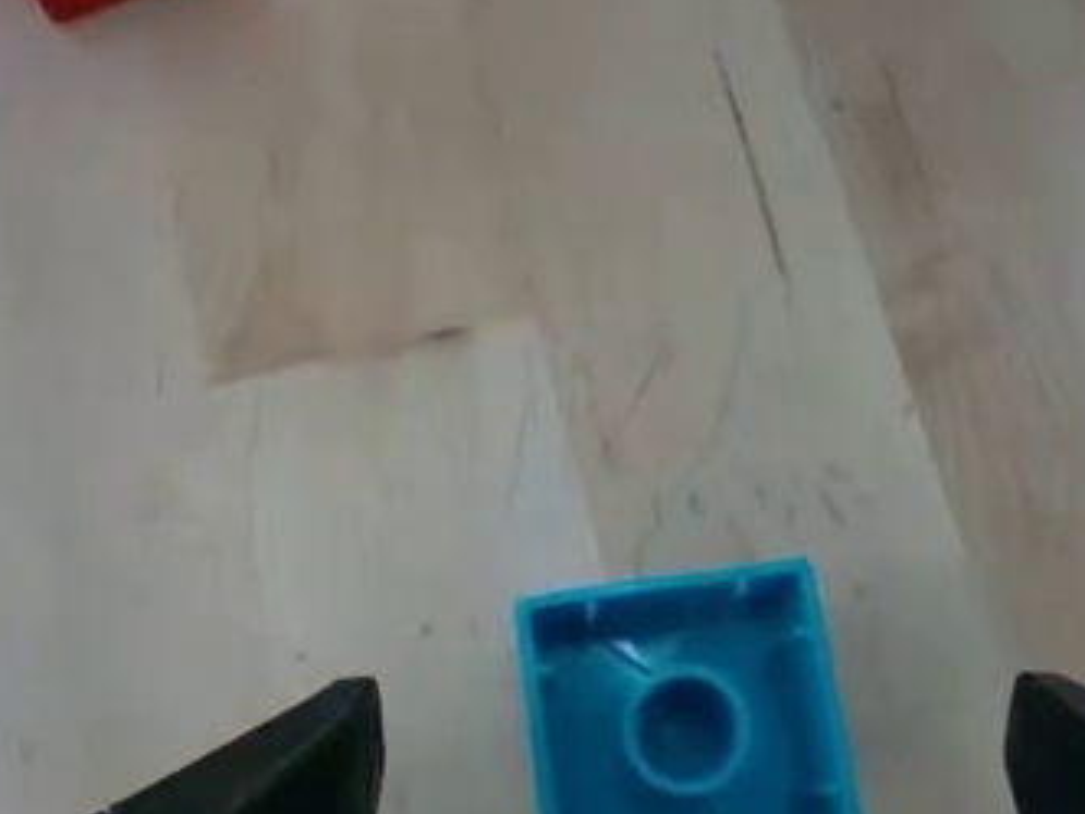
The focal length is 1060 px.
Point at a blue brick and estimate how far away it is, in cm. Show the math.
Position in the image: (697, 789)
Endpoints: (534, 756), (838, 713)
Span in pixels = √((838 − 534)² + (756 − 713)²) = 307 px
Actual span ≈ 3.1 cm
Depth = focal length × actual span ÷ span in pixels = 1060 × 3.1 ÷ 307 = 10.7 cm
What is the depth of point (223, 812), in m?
0.074
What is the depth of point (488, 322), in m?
0.140
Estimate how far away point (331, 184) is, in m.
0.143
